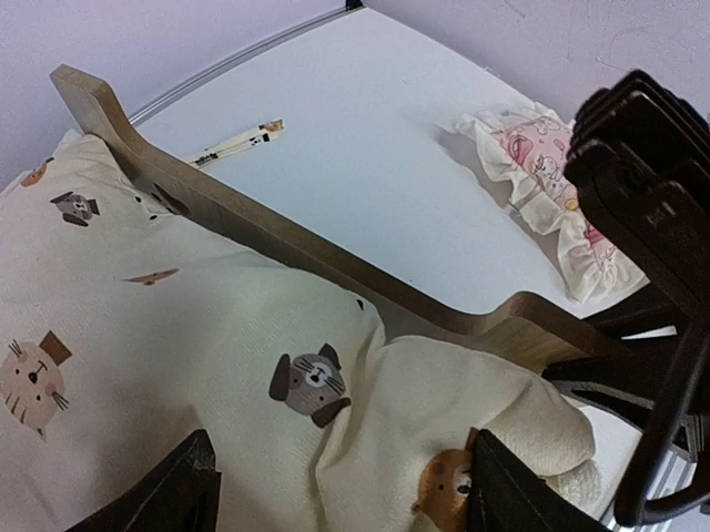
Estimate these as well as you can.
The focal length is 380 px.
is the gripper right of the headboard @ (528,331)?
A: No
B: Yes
A
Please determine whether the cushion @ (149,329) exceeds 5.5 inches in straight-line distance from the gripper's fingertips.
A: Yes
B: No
B
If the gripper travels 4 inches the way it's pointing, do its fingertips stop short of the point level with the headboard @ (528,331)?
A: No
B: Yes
A
